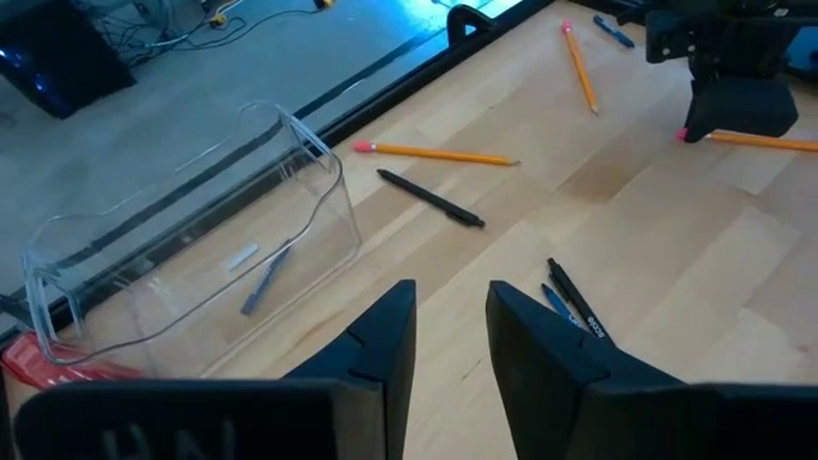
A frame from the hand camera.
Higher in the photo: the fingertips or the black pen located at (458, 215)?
The black pen located at (458, 215)
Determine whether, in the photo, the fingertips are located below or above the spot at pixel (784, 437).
Above
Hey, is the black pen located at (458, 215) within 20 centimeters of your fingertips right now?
No
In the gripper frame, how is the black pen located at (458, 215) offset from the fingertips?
Right by 3.5 centimeters; down by 7.1 centimeters; forward by 30.9 centimeters
